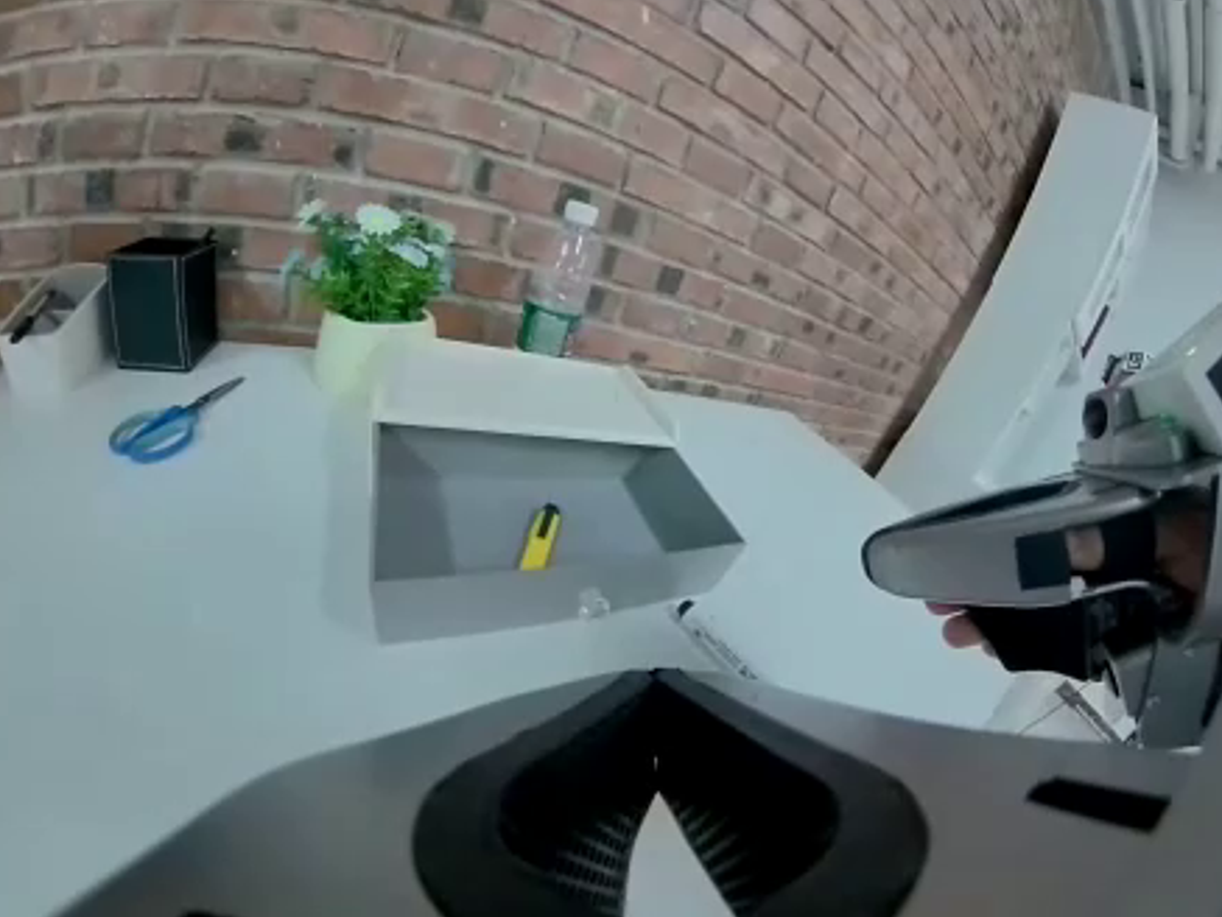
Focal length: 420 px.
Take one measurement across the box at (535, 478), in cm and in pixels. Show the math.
Physical size ~ 24.8 cm
Edges: (372, 499), (682, 460)
Apparent size = sqrt((682 - 372)**2 + (499 - 460)**2) = 312 px
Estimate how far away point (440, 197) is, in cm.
41.1
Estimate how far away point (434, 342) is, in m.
0.359
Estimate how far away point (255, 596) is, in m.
0.184
